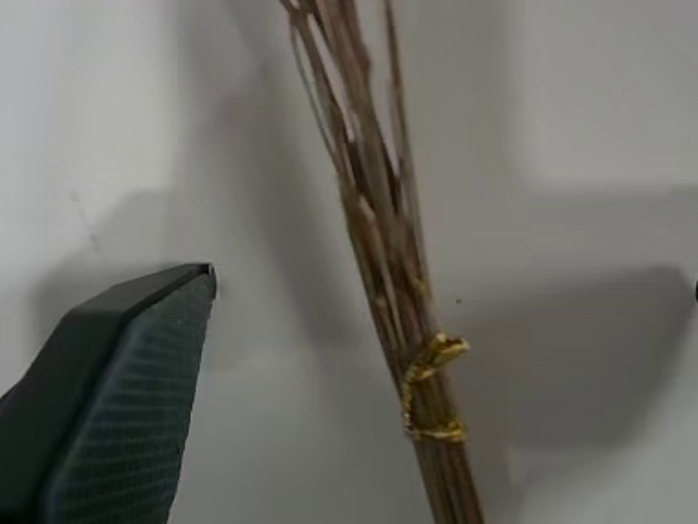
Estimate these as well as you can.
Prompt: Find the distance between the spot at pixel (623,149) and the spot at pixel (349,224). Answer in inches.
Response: 1.7 in

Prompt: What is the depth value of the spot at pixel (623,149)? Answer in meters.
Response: 0.103 m

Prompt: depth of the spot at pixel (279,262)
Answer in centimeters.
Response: 10.9 cm

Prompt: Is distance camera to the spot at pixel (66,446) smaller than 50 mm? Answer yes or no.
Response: No

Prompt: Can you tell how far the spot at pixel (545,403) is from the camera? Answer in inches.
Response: 4.1 in

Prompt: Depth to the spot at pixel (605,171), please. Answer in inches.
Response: 4.1 in

